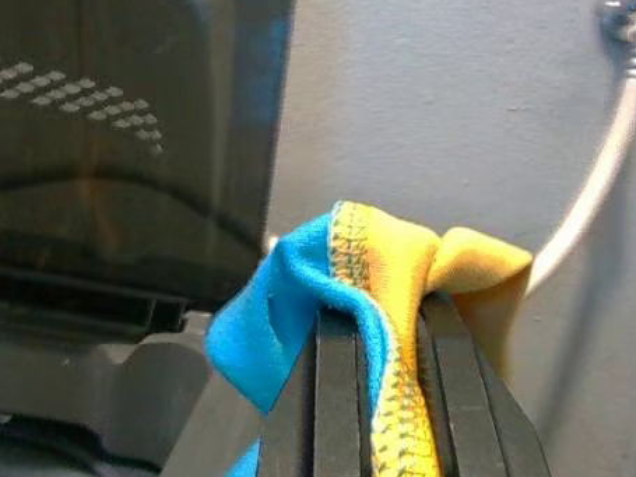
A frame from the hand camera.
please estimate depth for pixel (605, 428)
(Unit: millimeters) Pixel (605, 428) sits about 570mm away.
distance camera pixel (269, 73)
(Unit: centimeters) Its depth is about 35.7cm.
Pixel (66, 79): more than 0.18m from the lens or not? Yep.
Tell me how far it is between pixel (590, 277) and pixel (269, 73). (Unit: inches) I'd say 14.4in.
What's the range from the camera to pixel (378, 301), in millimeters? It's 90mm away.
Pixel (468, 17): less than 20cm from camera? Nope.
